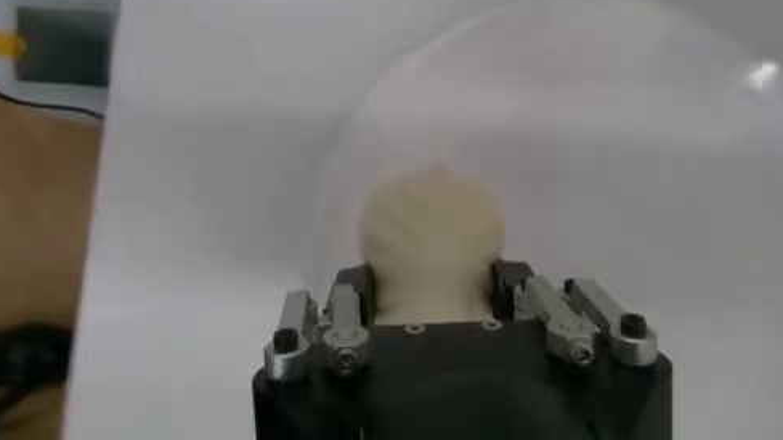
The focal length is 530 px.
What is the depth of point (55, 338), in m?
1.001
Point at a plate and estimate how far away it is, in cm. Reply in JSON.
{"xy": [644, 122], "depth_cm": 31.6}
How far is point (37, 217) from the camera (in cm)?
100.8
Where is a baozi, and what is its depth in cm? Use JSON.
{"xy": [430, 238], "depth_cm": 21.6}
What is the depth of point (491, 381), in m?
0.137
